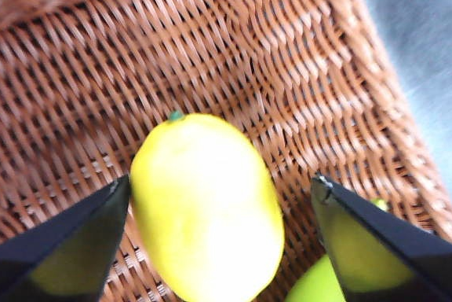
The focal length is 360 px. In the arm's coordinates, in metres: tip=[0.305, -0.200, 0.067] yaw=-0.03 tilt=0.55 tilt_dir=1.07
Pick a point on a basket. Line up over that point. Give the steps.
Basket: at (201, 27)
Where the gripper would land: (221, 186)
Offset right in the image ≈ 0.002 m
Offset up in the image ≈ 0.077 m
Image right, in the arm's axes = (cos(yaw), sin(yaw)) = (cos(-0.03), sin(-0.03)) = (1.000, -0.030)
Image up, in the arm's axes = (-sin(yaw), cos(yaw)) = (0.030, 1.000)
Move = offset right * image right + offset up * image up = 0.002 * (1.000, -0.030) + 0.077 * (0.030, 1.000) = (0.004, 0.077) m
Goal = tip + move = (0.305, -0.200) + (0.004, 0.077) = (0.309, -0.123) m
Distance to move = sqrt(0.004^2 + 0.077^2) = 0.077 m
Lined up already (within 0.02 m)? 0.077 >= 0.02, so no
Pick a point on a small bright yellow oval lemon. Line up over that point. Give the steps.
Small bright yellow oval lemon: at (204, 208)
Where the gripper would land: (221, 186)
Offset right in the image ≈ -0.009 m
Offset up in the image ≈ -0.007 m
Image right, in the arm's axes = (cos(yaw), sin(yaw)) = (cos(-0.03), sin(-0.03)) = (1.000, -0.030)
Image up, in the arm's axes = (-sin(yaw), cos(yaw)) = (0.030, 1.000)
Move = offset right * image right + offset up * image up = -0.009 * (1.000, -0.030) + (-0.007) * (0.030, 1.000) = (-0.009, -0.007) m
Goal = tip + move = (0.305, -0.200) + (-0.009, -0.007) = (0.296, -0.207) m
Distance to move = sqrt((-0.009)^2 + (-0.007)^2) = 0.011 m
Lined up already (within 0.02 m)? 0.011 < 0.02, so yes
